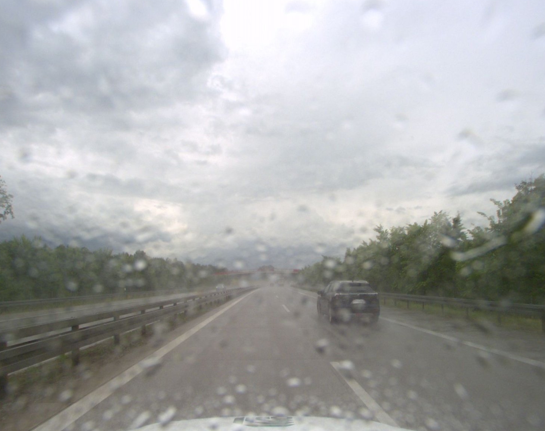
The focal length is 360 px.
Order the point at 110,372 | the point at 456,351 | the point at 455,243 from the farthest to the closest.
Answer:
the point at 455,243, the point at 456,351, the point at 110,372

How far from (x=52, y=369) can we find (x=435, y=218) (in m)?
24.0

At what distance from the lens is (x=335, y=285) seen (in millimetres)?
11290

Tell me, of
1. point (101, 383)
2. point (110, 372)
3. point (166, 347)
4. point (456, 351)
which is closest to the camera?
point (101, 383)

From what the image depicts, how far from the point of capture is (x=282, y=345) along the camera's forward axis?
8.28 meters

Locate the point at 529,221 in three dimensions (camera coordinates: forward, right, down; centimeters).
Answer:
(1605, 1090, 39)

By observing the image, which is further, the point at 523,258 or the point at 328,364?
the point at 523,258

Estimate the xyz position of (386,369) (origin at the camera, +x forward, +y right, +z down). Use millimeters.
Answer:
(5989, 1959, 2639)

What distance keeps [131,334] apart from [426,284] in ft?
60.1

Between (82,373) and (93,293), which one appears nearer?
(82,373)

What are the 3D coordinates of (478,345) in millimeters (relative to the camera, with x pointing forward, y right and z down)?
(8215, 4784, 2990)

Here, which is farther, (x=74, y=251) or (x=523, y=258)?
(x=74, y=251)

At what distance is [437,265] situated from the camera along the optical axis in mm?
23309

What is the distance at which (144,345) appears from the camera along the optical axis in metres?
8.56

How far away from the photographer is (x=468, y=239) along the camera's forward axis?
74.1 ft

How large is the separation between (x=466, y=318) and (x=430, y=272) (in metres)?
11.4

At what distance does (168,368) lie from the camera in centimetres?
613

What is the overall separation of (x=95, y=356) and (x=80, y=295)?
3424 cm

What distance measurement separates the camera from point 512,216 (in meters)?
17.4

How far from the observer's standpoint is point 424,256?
24.6 m

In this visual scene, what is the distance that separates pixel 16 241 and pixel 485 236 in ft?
106

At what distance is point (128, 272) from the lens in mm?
49978

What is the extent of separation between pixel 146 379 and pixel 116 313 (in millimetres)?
3415
